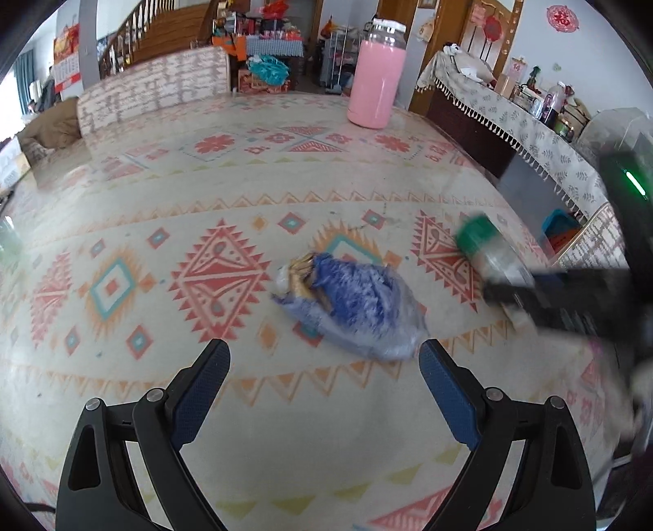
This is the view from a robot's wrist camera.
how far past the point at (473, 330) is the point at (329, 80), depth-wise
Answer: 274.2cm
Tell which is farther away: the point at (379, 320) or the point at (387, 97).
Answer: The point at (387, 97)
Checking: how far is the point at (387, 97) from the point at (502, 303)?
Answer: 32.6cm
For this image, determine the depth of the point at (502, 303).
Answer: 16.2cm
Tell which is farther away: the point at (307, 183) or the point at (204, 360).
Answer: The point at (307, 183)
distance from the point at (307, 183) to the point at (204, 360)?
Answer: 19.4cm
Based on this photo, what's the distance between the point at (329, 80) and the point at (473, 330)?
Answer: 394.9cm
